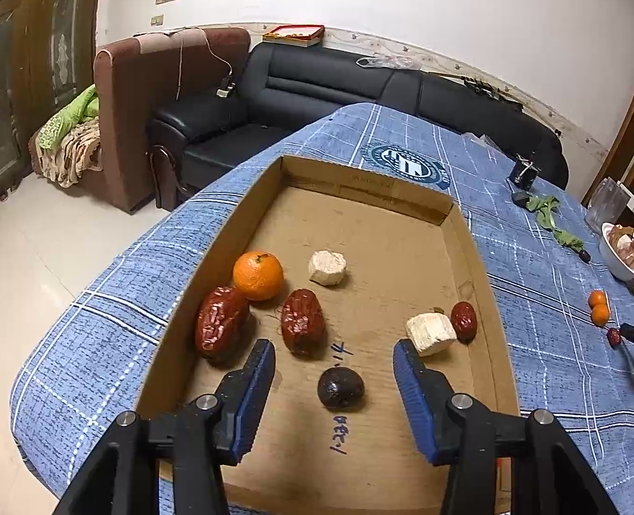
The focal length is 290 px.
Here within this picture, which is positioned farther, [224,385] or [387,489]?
[387,489]

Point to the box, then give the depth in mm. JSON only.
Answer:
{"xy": [474, 255], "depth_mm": 232}

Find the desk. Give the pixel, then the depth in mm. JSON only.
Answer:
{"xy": [547, 283], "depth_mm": 280}

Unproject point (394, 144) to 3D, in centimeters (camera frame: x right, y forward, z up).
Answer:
(14.1, 49.1, 21.1)

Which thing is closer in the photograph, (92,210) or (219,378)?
(219,378)

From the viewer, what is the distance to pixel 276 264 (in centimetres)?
19.3

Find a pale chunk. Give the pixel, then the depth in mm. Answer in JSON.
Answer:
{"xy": [430, 333], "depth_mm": 168}

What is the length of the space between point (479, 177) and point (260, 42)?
59.67 inches

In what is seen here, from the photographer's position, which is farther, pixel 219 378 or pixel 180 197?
pixel 180 197

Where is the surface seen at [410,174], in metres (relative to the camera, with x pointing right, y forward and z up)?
(0.140, 0.406, 0.127)

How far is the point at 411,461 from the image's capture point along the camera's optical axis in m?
0.128

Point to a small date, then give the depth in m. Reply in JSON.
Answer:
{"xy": [464, 321], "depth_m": 0.193}

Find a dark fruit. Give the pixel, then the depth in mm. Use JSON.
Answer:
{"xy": [340, 387], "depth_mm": 143}

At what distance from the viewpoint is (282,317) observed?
170 mm

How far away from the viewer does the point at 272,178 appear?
28.5 cm

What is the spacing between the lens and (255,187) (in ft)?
0.810

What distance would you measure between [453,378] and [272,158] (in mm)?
317

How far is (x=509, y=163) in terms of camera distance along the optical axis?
59.4 centimetres

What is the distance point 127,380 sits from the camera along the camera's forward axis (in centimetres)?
13.8

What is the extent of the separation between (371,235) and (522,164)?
0.471 m

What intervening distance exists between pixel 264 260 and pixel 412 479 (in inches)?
6.55

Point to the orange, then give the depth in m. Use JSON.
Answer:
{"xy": [258, 275], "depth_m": 0.184}

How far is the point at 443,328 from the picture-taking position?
0.170 meters
